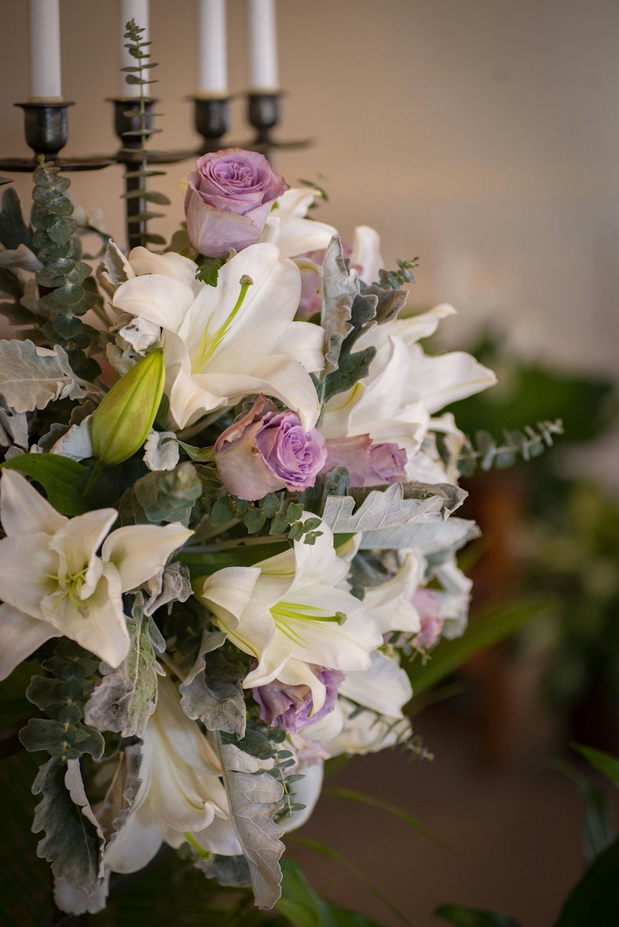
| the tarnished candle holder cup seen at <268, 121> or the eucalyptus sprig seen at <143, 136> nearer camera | eucalyptus sprig |
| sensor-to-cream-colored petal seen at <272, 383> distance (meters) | 0.736 |
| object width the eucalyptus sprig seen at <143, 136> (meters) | 0.022 |
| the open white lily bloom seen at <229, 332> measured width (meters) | 0.127 |
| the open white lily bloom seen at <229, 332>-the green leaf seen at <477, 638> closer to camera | open white lily bloom |
